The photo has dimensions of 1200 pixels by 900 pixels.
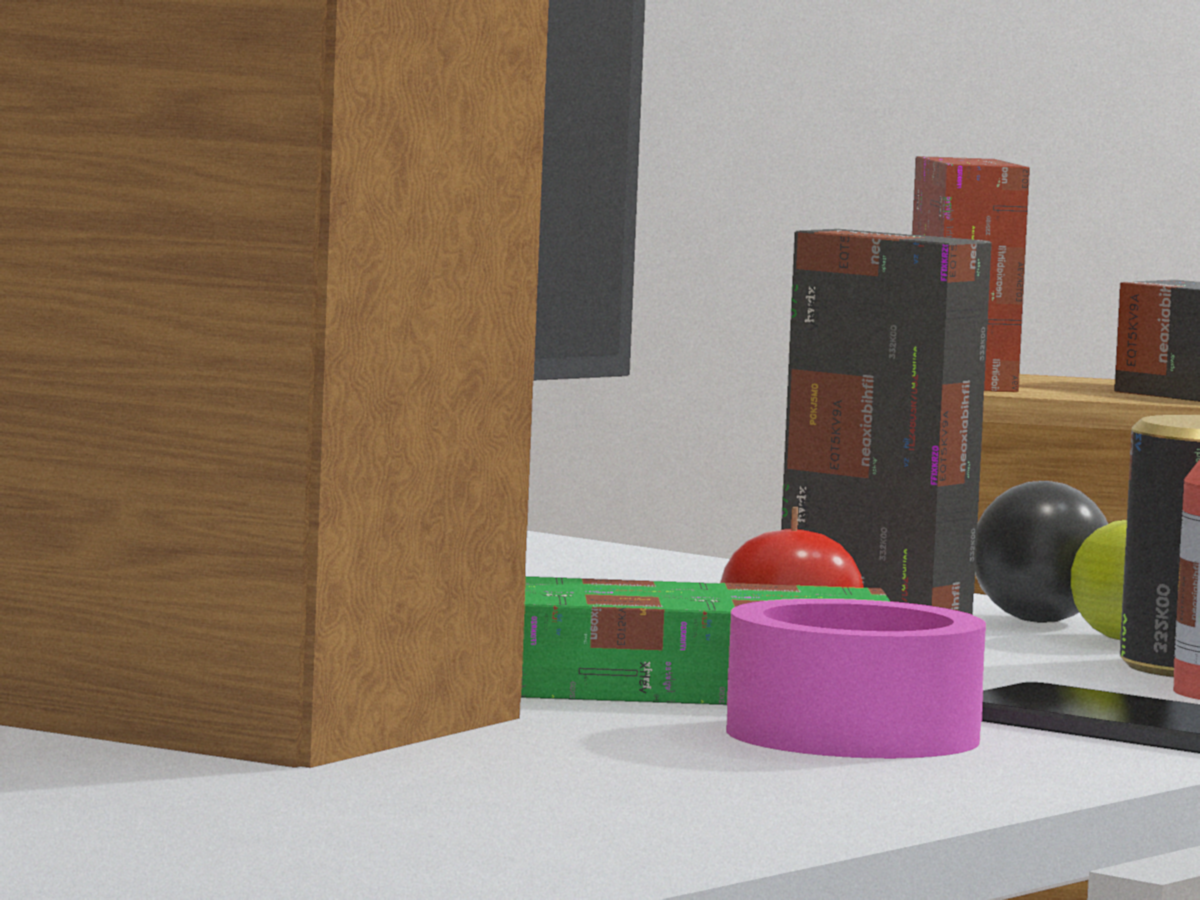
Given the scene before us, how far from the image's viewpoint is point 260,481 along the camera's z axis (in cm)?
177.4

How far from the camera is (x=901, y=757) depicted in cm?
185.2

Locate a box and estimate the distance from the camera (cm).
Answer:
(889, 406), 212.9 cm

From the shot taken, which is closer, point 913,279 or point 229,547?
point 229,547

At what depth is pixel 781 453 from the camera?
4.66 m

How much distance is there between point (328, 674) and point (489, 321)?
16.6 centimetres

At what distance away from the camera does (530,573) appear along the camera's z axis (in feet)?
7.69

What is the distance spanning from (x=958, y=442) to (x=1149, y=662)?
0.429 ft

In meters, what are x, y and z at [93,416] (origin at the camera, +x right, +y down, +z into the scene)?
(-0.192, -0.013, 1.810)

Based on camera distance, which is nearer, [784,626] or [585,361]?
[784,626]

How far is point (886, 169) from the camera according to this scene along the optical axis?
4.62m

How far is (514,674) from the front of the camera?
74.88 inches

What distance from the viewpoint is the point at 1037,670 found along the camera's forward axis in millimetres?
2095

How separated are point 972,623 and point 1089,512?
34.7 centimetres

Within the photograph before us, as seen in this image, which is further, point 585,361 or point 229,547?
point 585,361

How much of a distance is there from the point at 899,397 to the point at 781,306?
8.291ft

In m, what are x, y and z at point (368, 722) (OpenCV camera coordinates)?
(-0.088, 0.103, 1.809)

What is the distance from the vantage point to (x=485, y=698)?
6.181 ft
